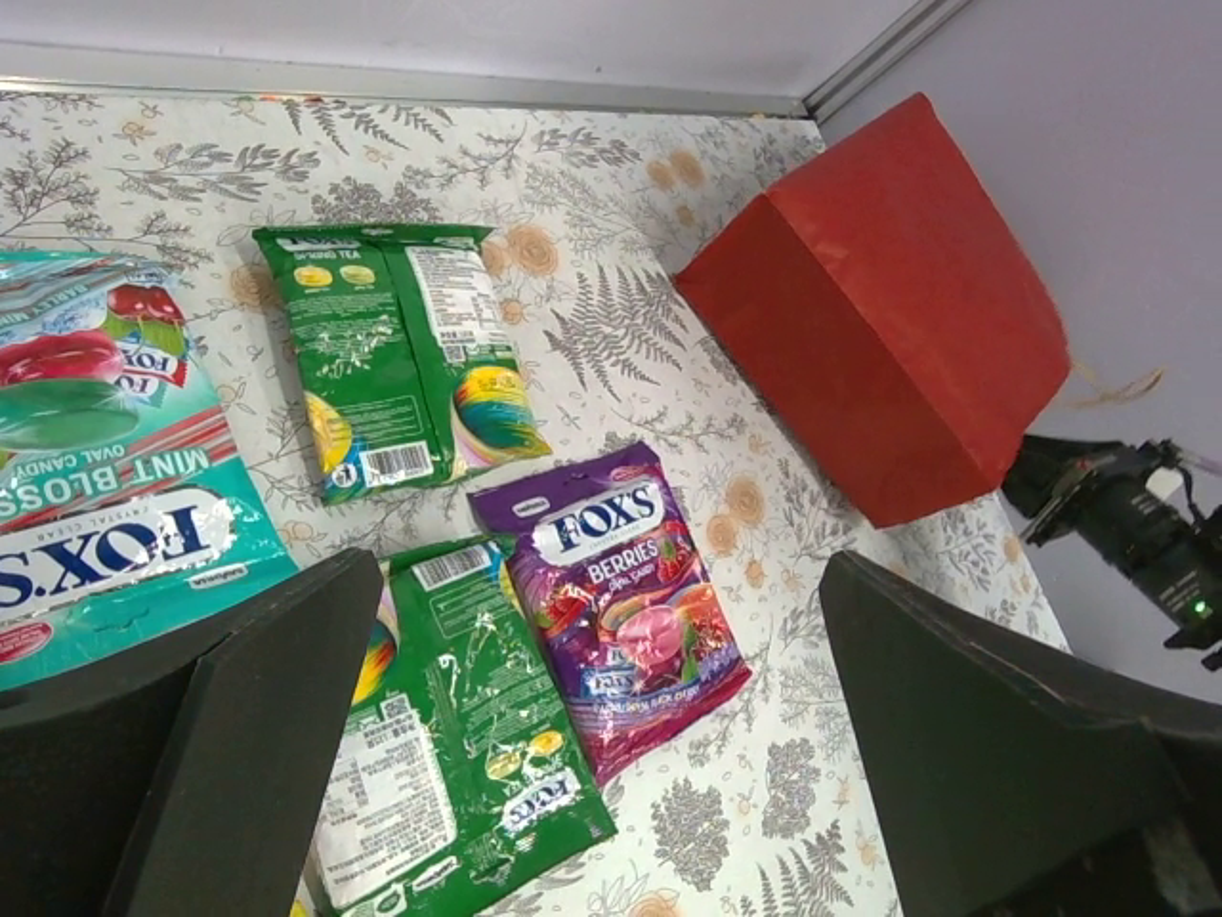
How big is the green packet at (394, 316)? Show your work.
Real size ≈ 14.8 cm
Edges: (371, 225), (438, 484)
Apparent size = √((438 - 371)² + (484 - 225)²) = 268 px
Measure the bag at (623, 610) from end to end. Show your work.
Real size ≈ 17.1 cm
Edges: (558, 468), (678, 730)
Apparent size = √((678 - 558)² + (730 - 468)²) = 288 px
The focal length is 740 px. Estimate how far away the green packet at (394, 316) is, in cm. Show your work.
Distance from the camera = focal length · real size / apparent size = 740 · 14.8 / 268 = 40.9 cm
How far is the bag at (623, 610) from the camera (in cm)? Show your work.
Distance from the camera = focal length · real size / apparent size = 740 · 17.1 / 288 = 43.9 cm
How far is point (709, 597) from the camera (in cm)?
47.9
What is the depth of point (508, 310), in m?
0.48
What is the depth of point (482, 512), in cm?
41.9
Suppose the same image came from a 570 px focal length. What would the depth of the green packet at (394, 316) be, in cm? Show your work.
Distance from the camera = focal length · real size / apparent size = 570 · 14.8 / 268 = 31.5 cm
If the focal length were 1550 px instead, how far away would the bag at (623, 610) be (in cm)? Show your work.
Distance from the camera = focal length · real size / apparent size = 1550 · 17.1 / 288 = 92.0 cm
